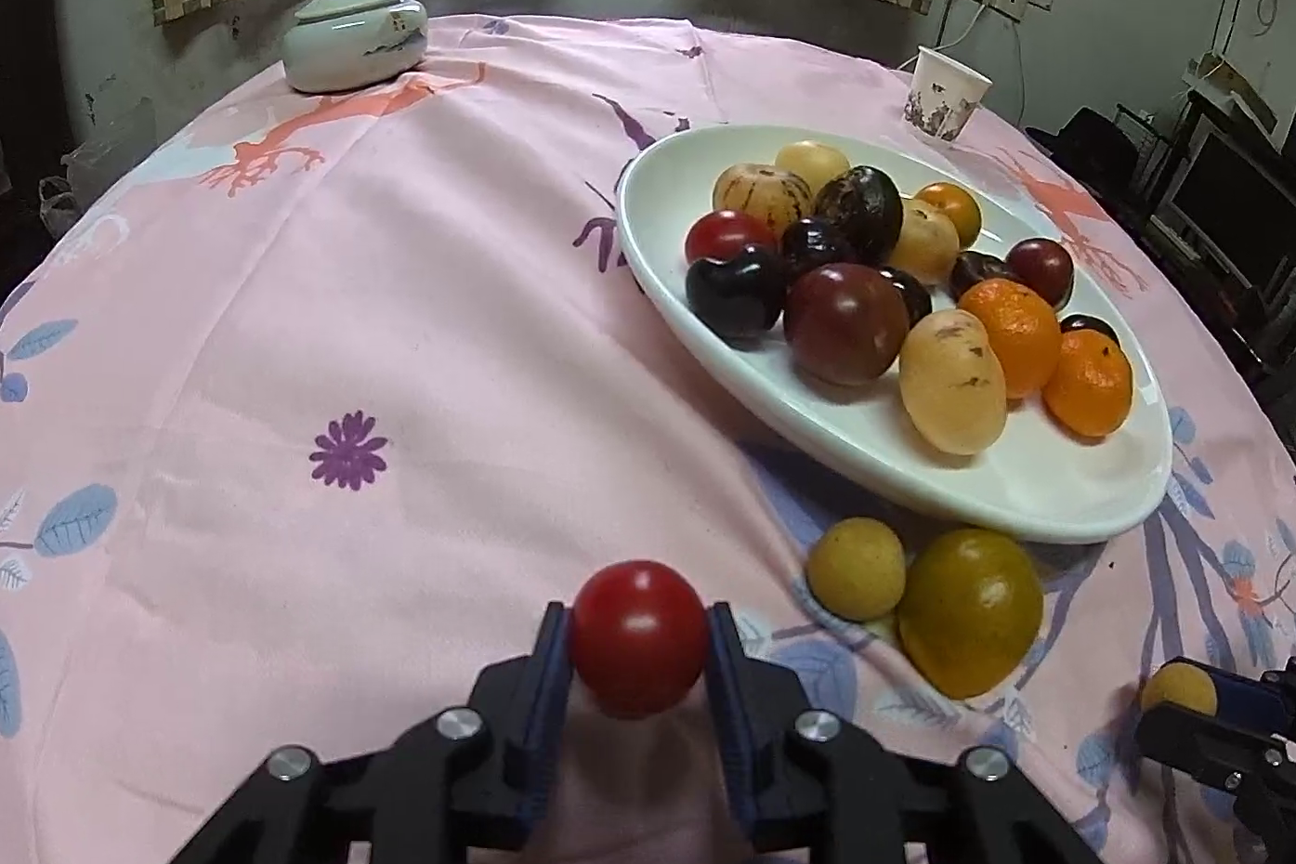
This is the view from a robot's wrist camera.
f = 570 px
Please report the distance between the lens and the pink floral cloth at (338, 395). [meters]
0.16m
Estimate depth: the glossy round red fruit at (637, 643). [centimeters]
10cm
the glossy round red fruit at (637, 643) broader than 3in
no
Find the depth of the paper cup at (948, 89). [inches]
14in
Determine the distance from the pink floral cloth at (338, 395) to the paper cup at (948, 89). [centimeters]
50cm
